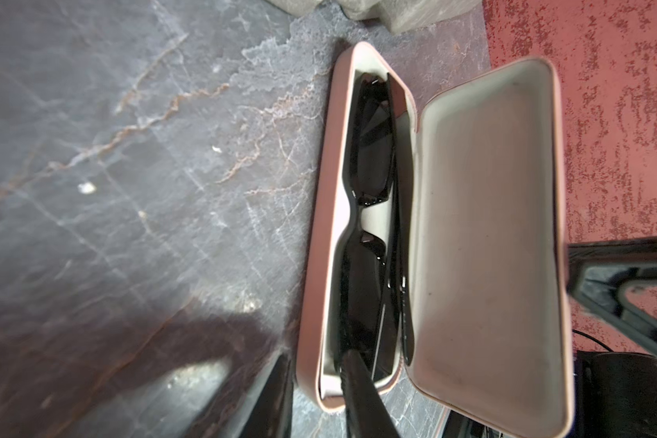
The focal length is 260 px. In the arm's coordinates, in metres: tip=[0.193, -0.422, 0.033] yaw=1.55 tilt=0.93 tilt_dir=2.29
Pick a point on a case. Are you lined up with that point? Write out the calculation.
Case: at (490, 365)
Spot straight below the gripper: (283, 348)
Error right in the picture ~ 0.081 m
Error up in the picture ~ -0.013 m
Picture right, in the arm's axes = (cos(yaw), sin(yaw)) = (cos(1.55), sin(1.55)) = (0.021, 1.000)
Picture up, in the arm's axes = (-sin(yaw), cos(yaw)) = (-1.000, 0.021)
Move = error right * picture right + error up * picture up = 0.081 * (0.021, 1.000) + (-0.013) * (-1.000, 0.021) = (0.015, 0.081) m
Goal = tip + move = (0.193, -0.422) + (0.015, 0.081) = (0.208, -0.341) m
Distance to move = sqrt(0.015**2 + 0.081**2) = 0.082 m
Lined up (within 0.02 m)? 0.082 >= 0.02, so no
